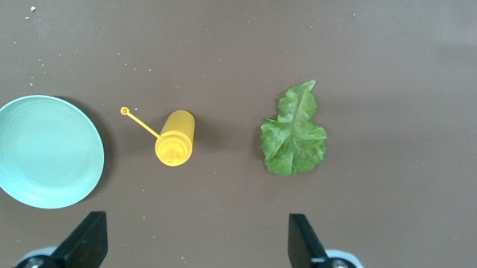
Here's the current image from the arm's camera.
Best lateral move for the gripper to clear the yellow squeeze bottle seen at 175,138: right.
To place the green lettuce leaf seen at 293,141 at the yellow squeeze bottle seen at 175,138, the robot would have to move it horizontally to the left in the image.
